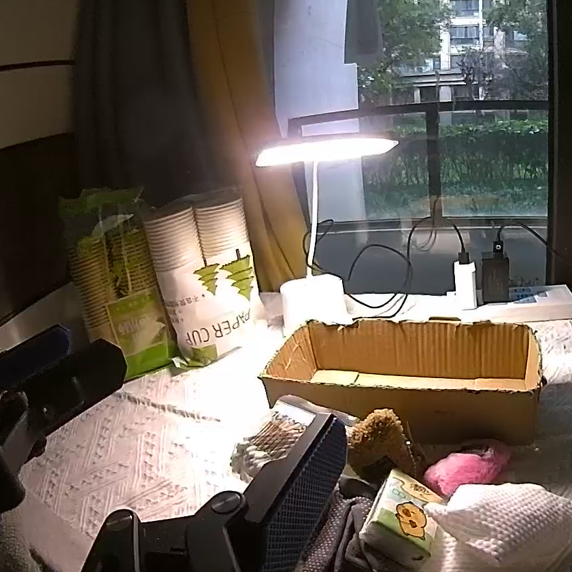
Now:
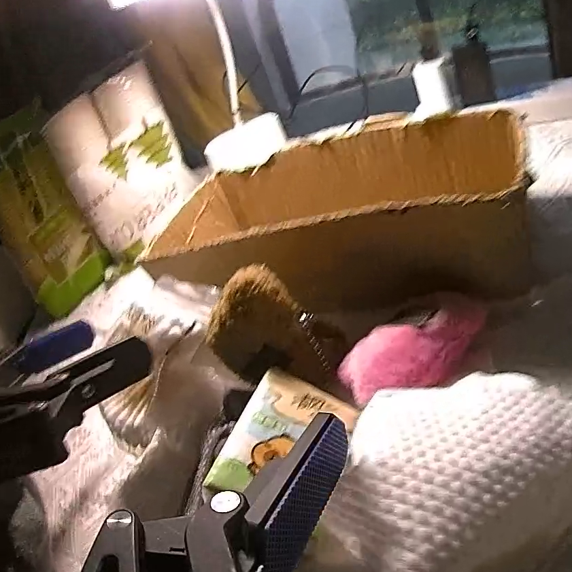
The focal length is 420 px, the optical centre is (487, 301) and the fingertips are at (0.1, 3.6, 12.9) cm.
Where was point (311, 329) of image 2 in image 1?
[411, 450]
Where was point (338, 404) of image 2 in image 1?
[431, 492]
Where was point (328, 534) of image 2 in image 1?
[436, 552]
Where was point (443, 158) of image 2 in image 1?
[479, 350]
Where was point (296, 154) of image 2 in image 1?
[375, 325]
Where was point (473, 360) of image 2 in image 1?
[504, 475]
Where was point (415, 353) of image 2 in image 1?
[479, 468]
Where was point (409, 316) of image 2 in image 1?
[471, 449]
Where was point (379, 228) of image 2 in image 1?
[459, 398]
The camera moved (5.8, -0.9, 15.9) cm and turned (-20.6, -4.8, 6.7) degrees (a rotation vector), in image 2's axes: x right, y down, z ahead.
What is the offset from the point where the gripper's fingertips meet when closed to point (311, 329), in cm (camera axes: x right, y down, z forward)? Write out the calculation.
Match in image 1: (411, 450)
Lens distortion: large, but it has little effect on this depth
With the camera's turn undone = (411, 450) rotated by (20.6, 4.8, -6.7) degrees = (459, 298)
Disparity in x = 459 - 311 = 148 px
Pixels from centre = 459 - 487 = -28 px
Depth = (focal length * move right - pixels from centre * move ahead) / disparity = (420 * 5.8 - (-28) * 15.9) / 148 = (2436 - (-445.2)) / 148 = 2881.2 / 148 = 19.5 cm
Right of the camera: about -8.7 cm
Down from the camera: about 1.4 cm
Offset = (right, down, depth) - fingertips = (-8.7, 1.4, 19.5) - (0.1, 3.6, 12.9) = (-8.8, -2.2, 6.6) cm
Is that point where the fingertips would close? no
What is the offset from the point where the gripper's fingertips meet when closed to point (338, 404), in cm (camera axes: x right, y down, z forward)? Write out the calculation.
Match in image 1: (431, 492)
Lens distortion: large, but it has little effect on this depth
With the camera's turn undone = (431, 492) rotated by (20.6, 4.8, -6.7) degrees = (482, 332)
Disparity in x = 482 - 338 = 144 px
Pixels from centre = 482 - 487 = -5 px
Depth = (focal length * move right - pixels from centre * move ahead) / disparity = (420 * 5.8 - (-5) * 15.9) / 144 = (2436 - (-79.5)) / 144 = 2515.5 / 144 = 17.5 cm
Right of the camera: about -6.7 cm
Down from the camera: about 4.6 cm
Offset = (right, down, depth) - fingertips = (-6.7, 4.6, 17.5) - (0.1, 3.6, 12.9) = (-6.8, 1.0, 4.6) cm
Is that point where the fingertips would close? no
